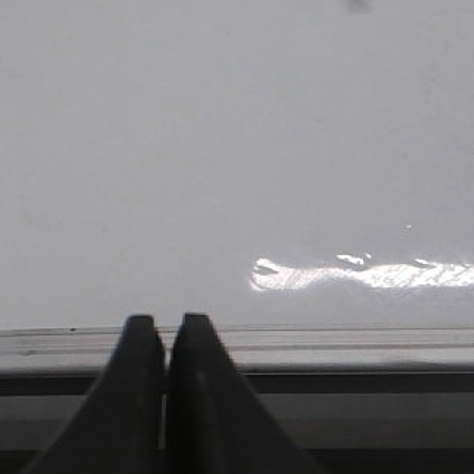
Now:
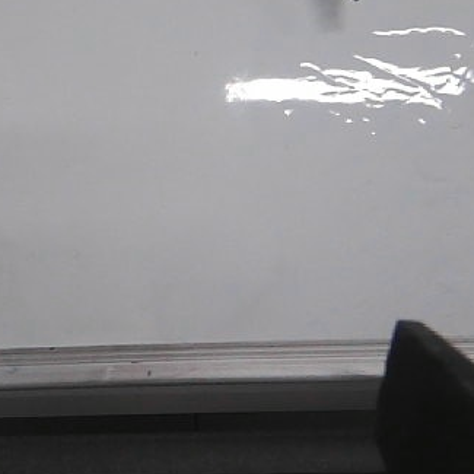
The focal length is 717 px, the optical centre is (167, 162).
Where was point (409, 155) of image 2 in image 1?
[447, 127]
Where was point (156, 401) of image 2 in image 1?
hidden
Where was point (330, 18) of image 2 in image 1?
[356, 1]
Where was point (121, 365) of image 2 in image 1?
hidden
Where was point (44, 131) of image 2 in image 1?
[77, 105]
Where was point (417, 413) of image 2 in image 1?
on the gripper
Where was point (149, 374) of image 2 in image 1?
hidden
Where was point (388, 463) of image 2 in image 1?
on the gripper
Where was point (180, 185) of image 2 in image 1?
[212, 158]
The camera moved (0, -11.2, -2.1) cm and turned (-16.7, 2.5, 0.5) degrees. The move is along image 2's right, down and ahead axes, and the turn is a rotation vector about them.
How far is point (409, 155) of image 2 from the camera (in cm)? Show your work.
Match in image 1: (447, 127)
Lens distortion: small
With the camera's turn undone = (447, 127) rotated by (16.7, -2.5, -0.5) degrees = (425, -92)
Parallax in y = -92 − 155 = -247 px
Pixels from centre = -92 − 162 = -254 px
Depth = (focal length × move down − pixels from centre × move ahead) ÷ parallax = (717 × (-11.2) − (-254) × (-2.1)) ÷ (-247) = (-8030.4 − 533.4) ÷ (-247) = -8563.8 ÷ (-247) = 34.7 cm
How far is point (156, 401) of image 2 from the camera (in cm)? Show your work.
Match in image 1: hidden, so can't triangulate
Depth ≈ 36.8 cm
